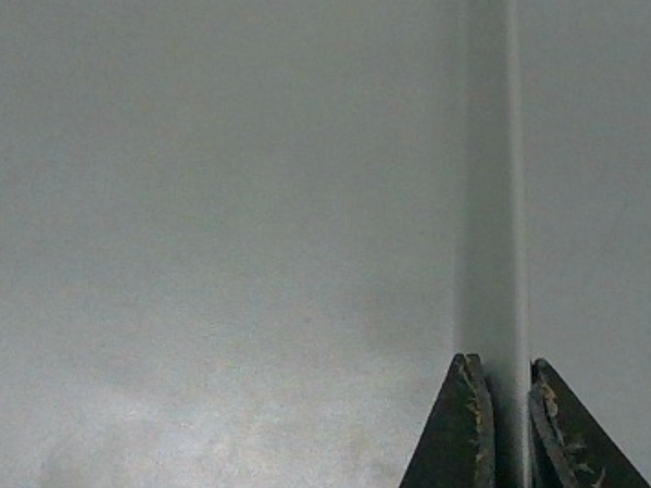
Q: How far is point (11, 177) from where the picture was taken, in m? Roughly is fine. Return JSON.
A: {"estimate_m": 0.13}
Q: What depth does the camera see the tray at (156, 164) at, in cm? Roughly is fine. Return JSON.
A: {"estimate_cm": 13}
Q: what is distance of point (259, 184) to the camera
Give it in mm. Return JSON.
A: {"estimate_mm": 127}
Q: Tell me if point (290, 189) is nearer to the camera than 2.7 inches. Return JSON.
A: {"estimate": false}
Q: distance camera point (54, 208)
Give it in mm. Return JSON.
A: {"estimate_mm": 130}
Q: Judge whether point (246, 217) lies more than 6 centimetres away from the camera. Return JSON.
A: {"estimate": true}
